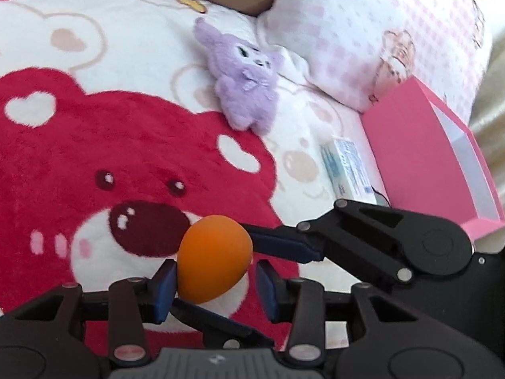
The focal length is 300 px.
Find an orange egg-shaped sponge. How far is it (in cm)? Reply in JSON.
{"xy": [215, 248], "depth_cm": 14.4}
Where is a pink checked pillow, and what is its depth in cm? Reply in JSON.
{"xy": [366, 21], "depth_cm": 31.4}
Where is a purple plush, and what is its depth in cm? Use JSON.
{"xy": [244, 71], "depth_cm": 24.5}
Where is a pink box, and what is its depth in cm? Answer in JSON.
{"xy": [433, 169], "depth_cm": 28.1}
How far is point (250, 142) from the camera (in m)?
0.26
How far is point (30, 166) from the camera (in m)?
0.16
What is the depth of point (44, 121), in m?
0.18
